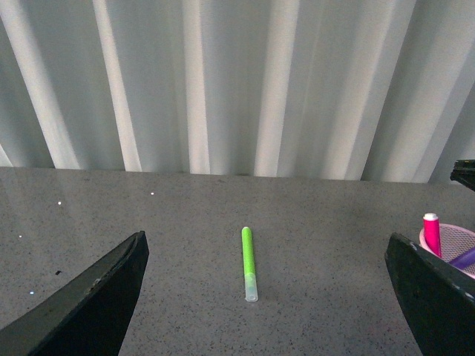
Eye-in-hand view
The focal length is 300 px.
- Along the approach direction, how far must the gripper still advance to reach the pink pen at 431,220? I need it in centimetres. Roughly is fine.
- 22 centimetres ahead.
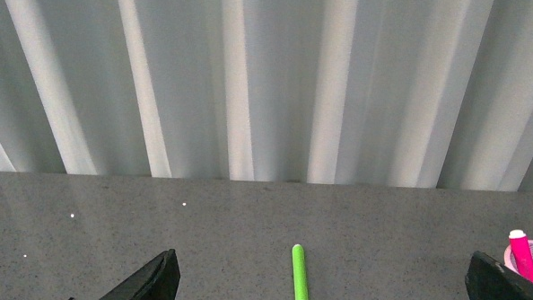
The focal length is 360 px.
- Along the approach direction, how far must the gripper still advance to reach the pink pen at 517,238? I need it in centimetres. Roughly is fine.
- 20 centimetres ahead.
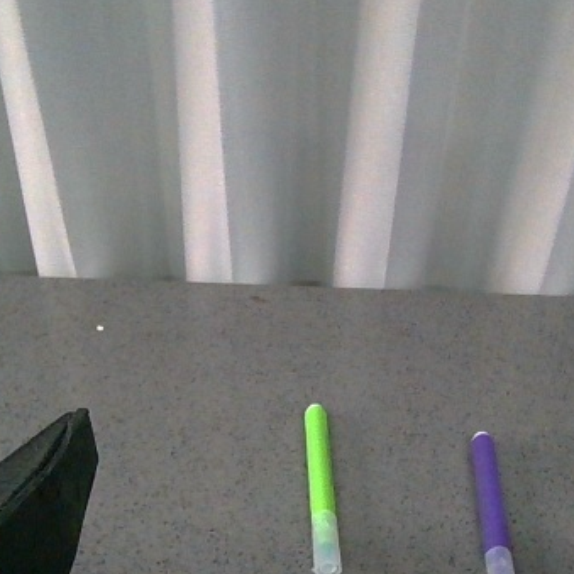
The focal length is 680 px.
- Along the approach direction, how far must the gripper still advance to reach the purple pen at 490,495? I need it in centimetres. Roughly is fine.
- 24 centimetres ahead.
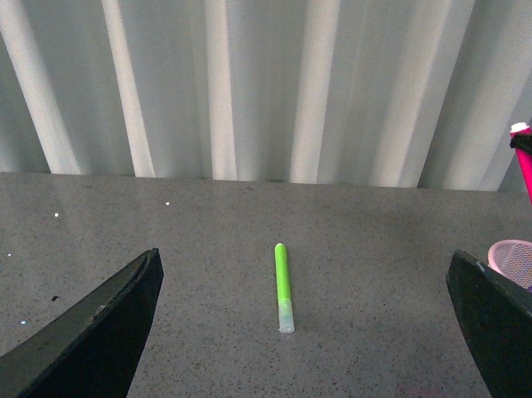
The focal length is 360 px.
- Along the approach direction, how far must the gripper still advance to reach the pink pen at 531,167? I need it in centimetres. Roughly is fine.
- 18 centimetres ahead.
